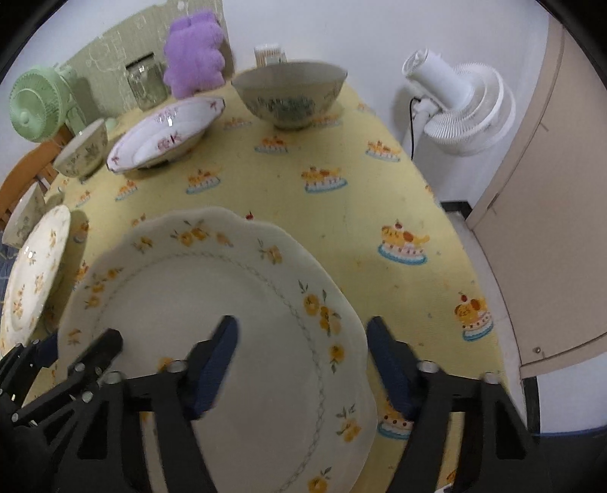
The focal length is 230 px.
The spot at pixel (401, 173) sits 19.9cm from the camera.
Between the spot at pixel (414, 174) and the spot at pixel (263, 410), the object deeper in the scene is the spot at pixel (414, 174).
For the spot at pixel (272, 398) versus the spot at pixel (377, 224), closer to the camera is the spot at pixel (272, 398).
